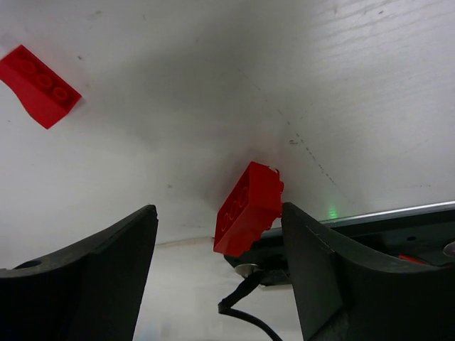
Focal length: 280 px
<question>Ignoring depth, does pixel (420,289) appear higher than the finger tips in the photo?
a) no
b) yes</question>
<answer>a</answer>
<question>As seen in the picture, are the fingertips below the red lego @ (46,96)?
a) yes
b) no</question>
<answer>a</answer>
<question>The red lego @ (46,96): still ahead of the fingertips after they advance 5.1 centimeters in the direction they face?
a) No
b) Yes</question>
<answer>a</answer>
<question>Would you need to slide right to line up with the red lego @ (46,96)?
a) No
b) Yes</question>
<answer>a</answer>
